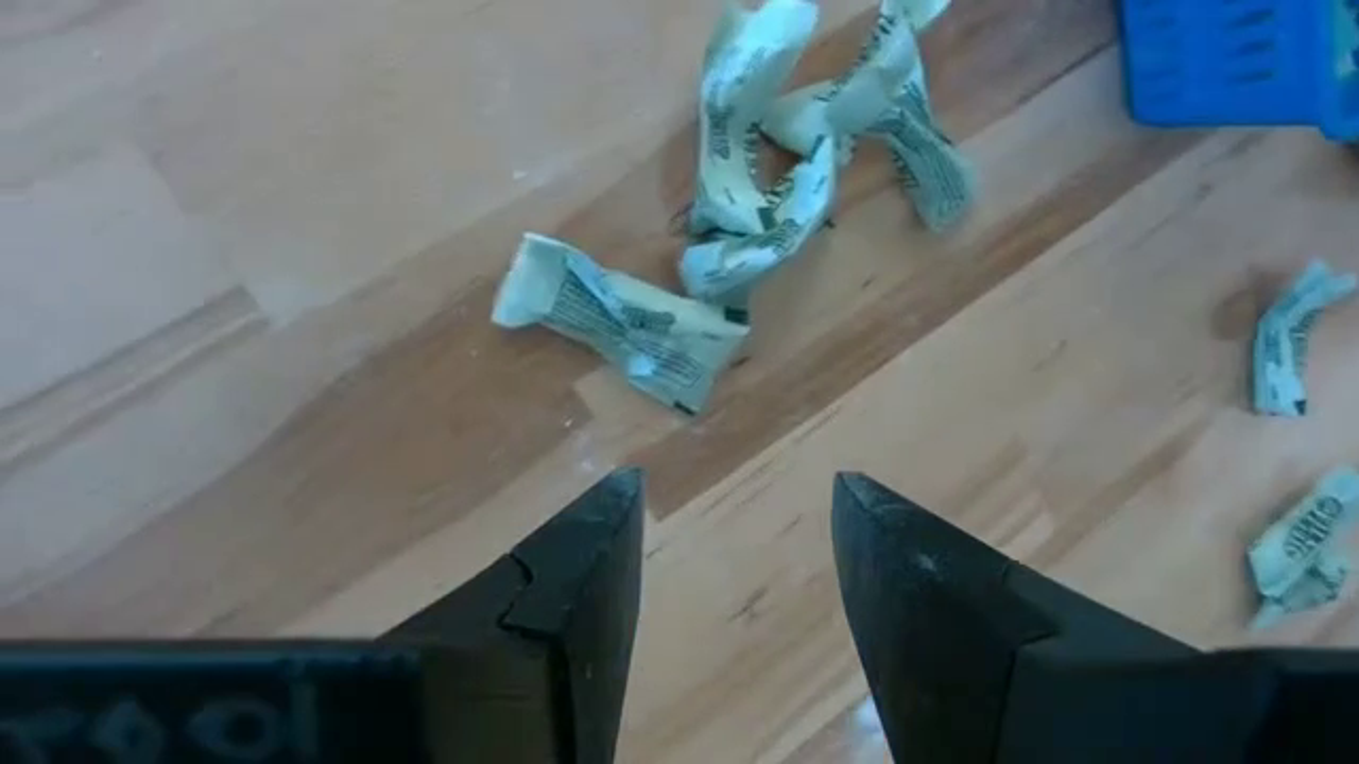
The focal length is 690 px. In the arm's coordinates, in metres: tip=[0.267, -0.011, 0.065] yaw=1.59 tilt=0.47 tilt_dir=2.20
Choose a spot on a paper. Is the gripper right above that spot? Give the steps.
Paper: at (663, 336)
Spot straight below the gripper: (620, 441)
Gap right in the image ≈ 0.008 m
Gap up in the image ≈ 0.027 m
Image right, in the arm's axes = (cos(yaw), sin(yaw)) = (cos(1.59), sin(1.59)) = (-0.019, 1.000)
Image up, in the arm's axes = (-sin(yaw), cos(yaw)) = (-1.000, -0.019)
Move = gap right × image right + gap up × image up = 0.008 × (-0.019, 1.000) + 0.027 × (-1.000, -0.019) = (-0.027, 0.007) m
Target = tip + move = (0.267, -0.011) + (-0.027, 0.007) = (0.240, -0.004) m
Length of the move = √((-0.027)² + 0.007²) = 0.028 m
Lined up (within 0.02 m)? 0.028 ≥ 0.02, so no
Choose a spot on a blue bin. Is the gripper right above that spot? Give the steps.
Blue bin: at (1234, 62)
Spot straight below the gripper: (620, 441)
Gap right in the image ≈ 0.155 m
Gap up in the image ≈ 0.099 m
Image right, in the arm's axes = (cos(yaw), sin(yaw)) = (cos(1.59), sin(1.59)) = (-0.019, 1.000)
Image up, in the arm's axes = (-sin(yaw), cos(yaw)) = (-1.000, -0.019)
Move = gap right × image right + gap up × image up = 0.155 × (-0.019, 1.000) + 0.099 × (-1.000, -0.019) = (-0.102, 0.153) m
Target = tip + move = (0.267, -0.011) + (-0.102, 0.153) = (0.165, 0.142) m
Length of the move = √((-0.102)² + 0.153²) = 0.184 m
Lined up (within 0.02 m)? 0.184 ≥ 0.02, so no
